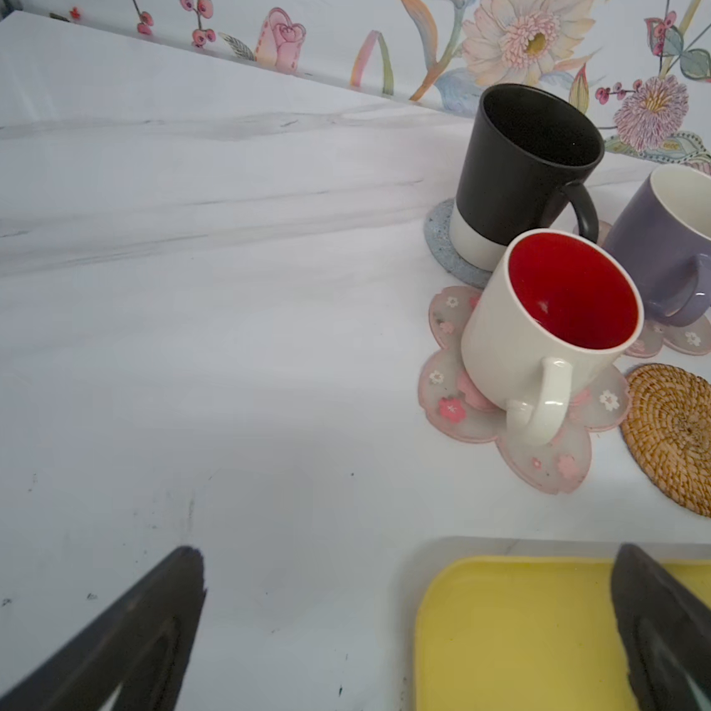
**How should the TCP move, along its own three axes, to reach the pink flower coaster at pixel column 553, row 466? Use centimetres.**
Using the gripper's own axes, the move from the fingertips to the pink flower coaster at pixel column 553, row 466 is 9.4 cm right, 10.2 cm down and 14.0 cm forward.

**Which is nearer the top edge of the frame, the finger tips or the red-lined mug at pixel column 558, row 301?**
The red-lined mug at pixel column 558, row 301 is nearer the top of the frame than the finger tips.

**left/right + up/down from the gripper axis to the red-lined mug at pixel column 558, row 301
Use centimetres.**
The in-plane displacement from the gripper axis to the red-lined mug at pixel column 558, row 301 amounts to 10.4 cm right and 2.3 cm down.

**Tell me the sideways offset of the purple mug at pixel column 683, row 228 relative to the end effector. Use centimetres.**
For the purple mug at pixel column 683, row 228: 19.2 cm right.

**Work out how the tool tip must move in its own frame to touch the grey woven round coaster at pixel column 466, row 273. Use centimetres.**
In the end effector's own frame, reaching the grey woven round coaster at pixel column 466, row 273 takes a move of 5.0 cm right, 2.5 cm down and 26.1 cm forward.

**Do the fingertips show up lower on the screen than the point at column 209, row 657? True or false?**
False.

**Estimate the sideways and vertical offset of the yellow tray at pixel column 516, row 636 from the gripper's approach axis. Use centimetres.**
Aligning the claw with the yellow tray at pixel column 516, row 636 in the end effector's frame takes 5.5 cm right and 13.2 cm down.

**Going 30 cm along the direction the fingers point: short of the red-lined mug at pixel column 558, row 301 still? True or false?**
false

